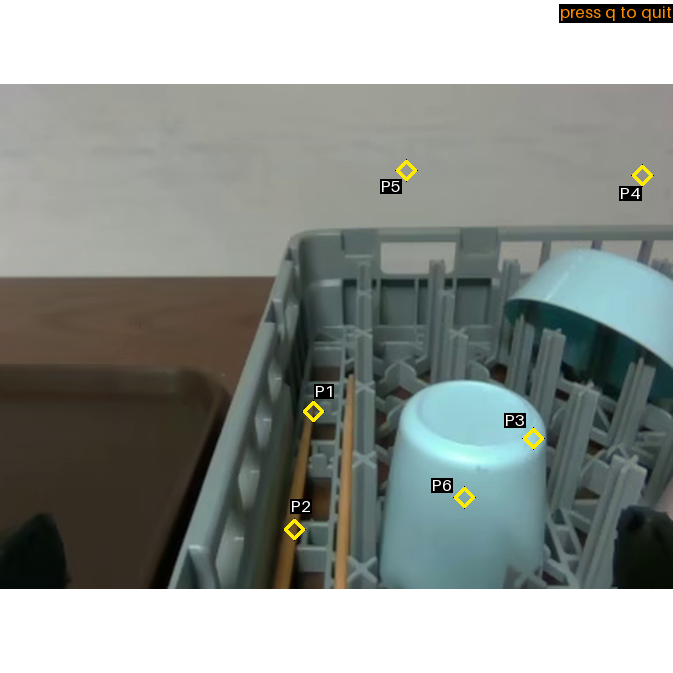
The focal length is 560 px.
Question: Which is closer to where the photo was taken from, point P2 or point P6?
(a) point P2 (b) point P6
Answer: (b) point P6

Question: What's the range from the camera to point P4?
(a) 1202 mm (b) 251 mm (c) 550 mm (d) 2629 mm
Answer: (c) 550 mm

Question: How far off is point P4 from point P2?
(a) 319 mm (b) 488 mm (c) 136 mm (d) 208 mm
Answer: (b) 488 mm

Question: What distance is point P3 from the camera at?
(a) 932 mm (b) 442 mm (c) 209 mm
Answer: (c) 209 mm

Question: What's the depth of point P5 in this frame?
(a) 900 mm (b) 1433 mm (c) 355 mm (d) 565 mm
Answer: (d) 565 mm

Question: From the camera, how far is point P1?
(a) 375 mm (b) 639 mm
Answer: (a) 375 mm

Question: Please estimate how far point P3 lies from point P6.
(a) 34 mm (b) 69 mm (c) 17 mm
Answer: (a) 34 mm

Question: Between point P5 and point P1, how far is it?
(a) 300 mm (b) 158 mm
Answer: (a) 300 mm

